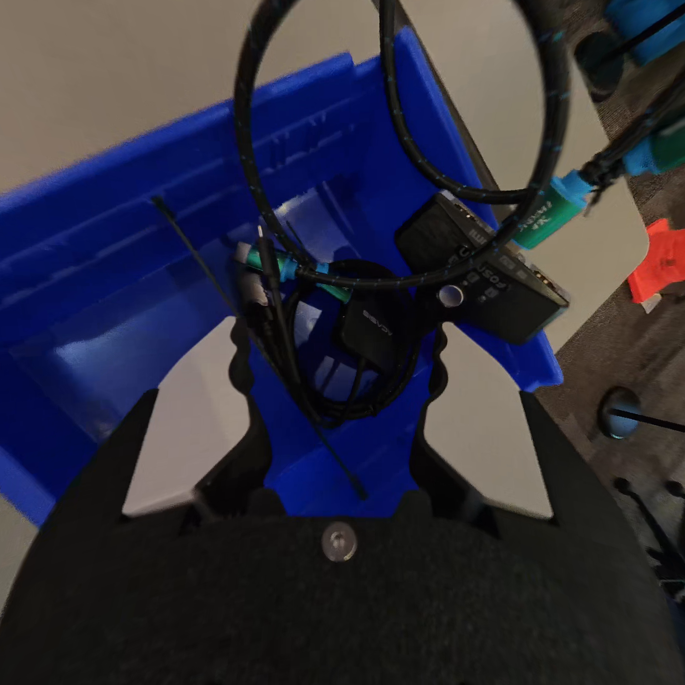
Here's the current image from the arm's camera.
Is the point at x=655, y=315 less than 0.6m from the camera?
No
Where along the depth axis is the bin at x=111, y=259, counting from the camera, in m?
0.162m
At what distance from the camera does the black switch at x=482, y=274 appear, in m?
0.154m
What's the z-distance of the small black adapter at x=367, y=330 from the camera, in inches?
8.4in
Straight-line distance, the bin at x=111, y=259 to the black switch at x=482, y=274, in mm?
205mm
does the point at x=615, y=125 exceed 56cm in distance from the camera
Yes
